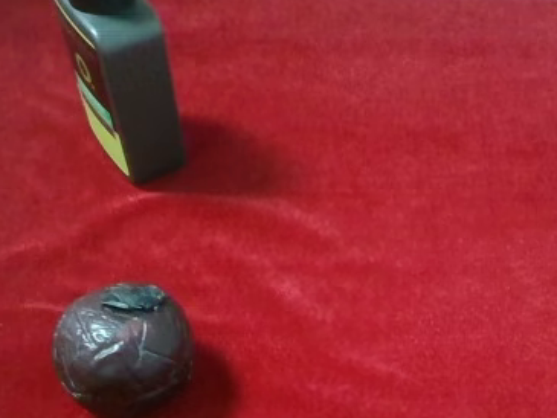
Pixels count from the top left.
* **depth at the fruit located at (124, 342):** 0.385 metres.
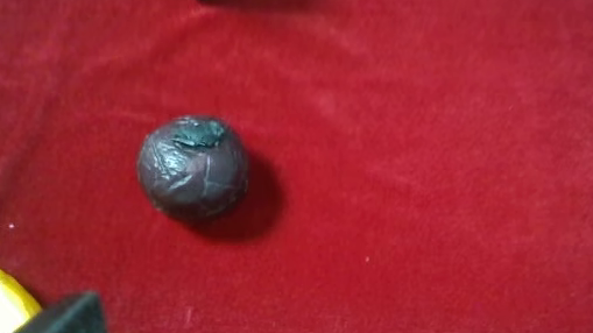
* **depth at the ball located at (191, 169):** 0.362 metres.
